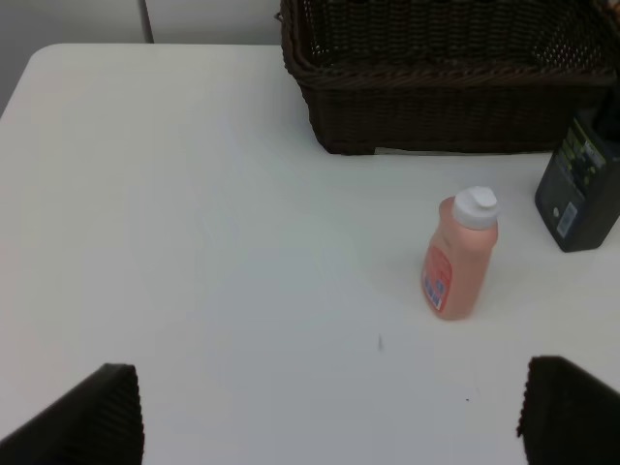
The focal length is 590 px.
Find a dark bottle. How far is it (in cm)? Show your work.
Location: (577, 194)
Opposite edges: (577, 111), (577, 250)
Apparent size = 250 − 111 = 139 px
Physical size ≈ 11.2 cm
Depth = focal length × physical size ÷ apparent size = 590 × 11.2 ÷ 139 = 47.5 cm
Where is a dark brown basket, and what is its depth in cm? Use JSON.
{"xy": [408, 75], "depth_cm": 47.0}
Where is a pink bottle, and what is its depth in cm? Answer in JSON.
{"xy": [463, 239], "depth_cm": 37.9}
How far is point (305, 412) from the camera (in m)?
0.39
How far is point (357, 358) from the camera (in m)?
0.42
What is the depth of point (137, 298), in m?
0.45
